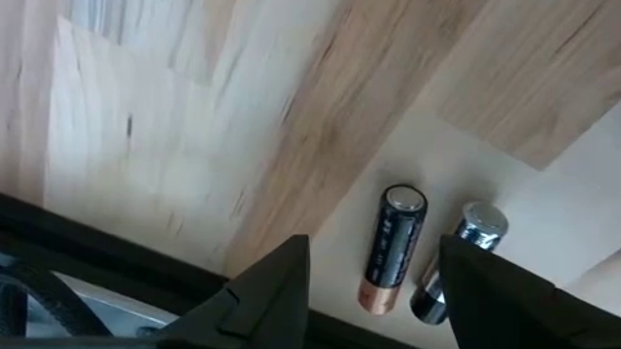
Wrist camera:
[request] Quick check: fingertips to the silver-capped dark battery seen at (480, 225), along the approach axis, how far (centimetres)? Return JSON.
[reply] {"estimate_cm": 1.2}
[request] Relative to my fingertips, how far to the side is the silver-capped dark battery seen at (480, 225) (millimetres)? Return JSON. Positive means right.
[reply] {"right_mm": 31}
